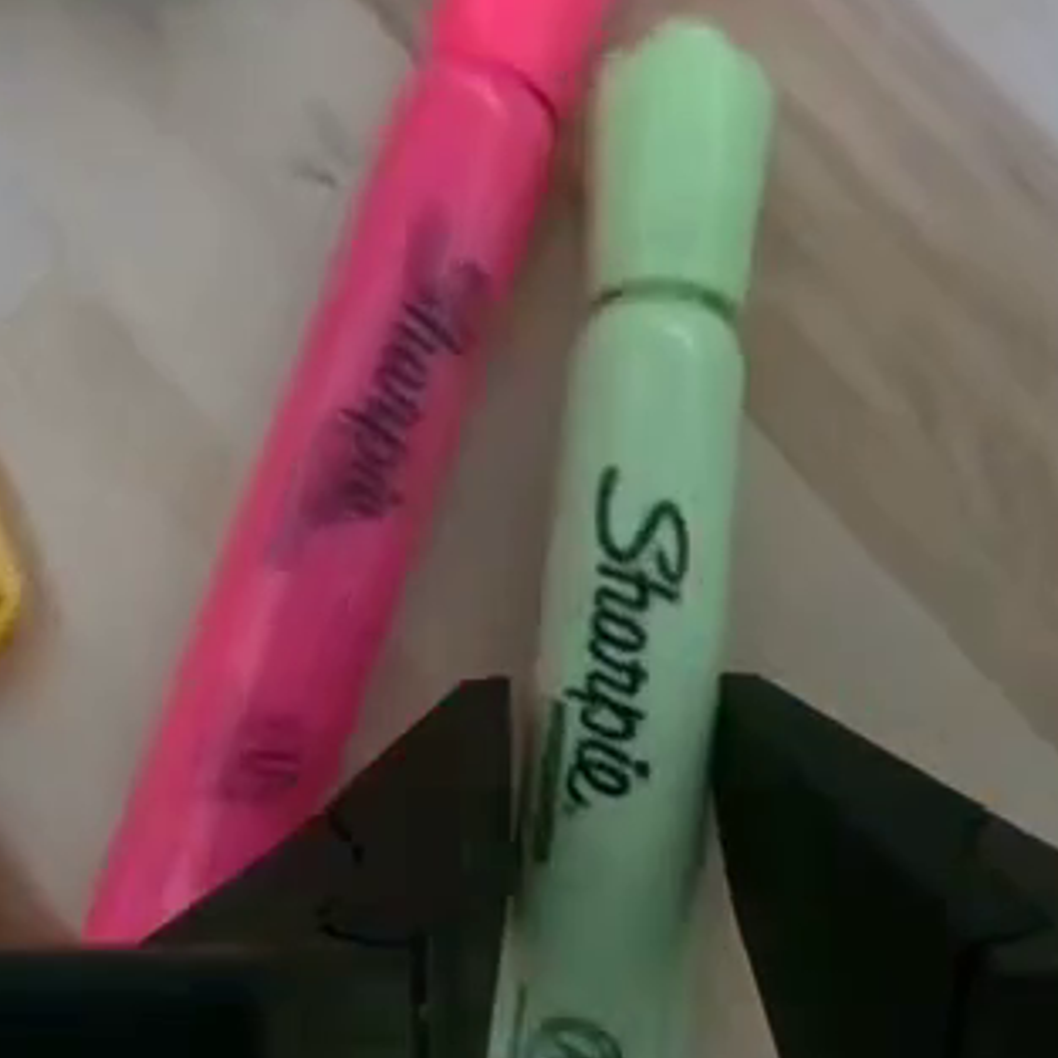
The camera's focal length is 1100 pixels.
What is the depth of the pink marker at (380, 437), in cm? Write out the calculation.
Real span: about 1.7 cm
Edges: (283, 401), (447, 462)
Span in pixels = sqrt((447 - 283)^2 + (462 - 401)^2) = 175 px
Distance = focal length * real span / span in pixels = 1100 * 1.7 / 175 = 10.7 cm
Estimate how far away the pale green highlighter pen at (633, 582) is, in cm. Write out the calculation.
Real span: about 1.6 cm
Edges: (550, 573), (725, 593)
Span in pixels = sqrt((725 - 550)^2 + (593 - 573)^2) = 176 px
Distance = focal length * real span / span in pixels = 1100 * 1.6 / 176 = 10.0 cm
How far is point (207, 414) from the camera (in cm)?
11.6
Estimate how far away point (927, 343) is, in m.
0.117
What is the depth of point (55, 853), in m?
0.111
